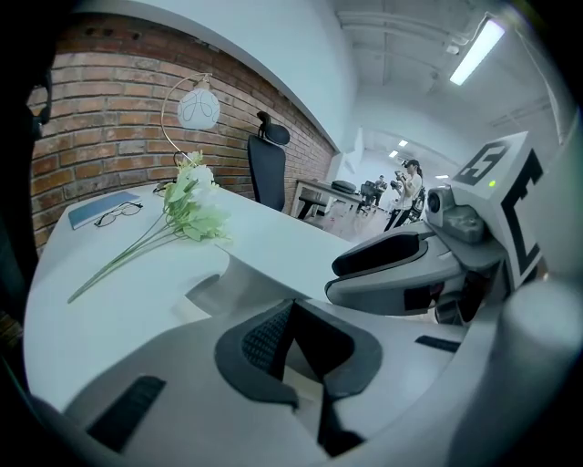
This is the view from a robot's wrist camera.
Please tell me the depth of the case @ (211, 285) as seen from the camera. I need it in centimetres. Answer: 15.1 cm
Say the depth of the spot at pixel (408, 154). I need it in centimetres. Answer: 303.2 cm
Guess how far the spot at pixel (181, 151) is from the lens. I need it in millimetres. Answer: 481 mm
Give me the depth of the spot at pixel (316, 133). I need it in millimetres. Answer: 1514 mm
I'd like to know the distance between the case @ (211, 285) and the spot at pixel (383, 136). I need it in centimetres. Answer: 472.8 cm
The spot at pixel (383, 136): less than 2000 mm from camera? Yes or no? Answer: No
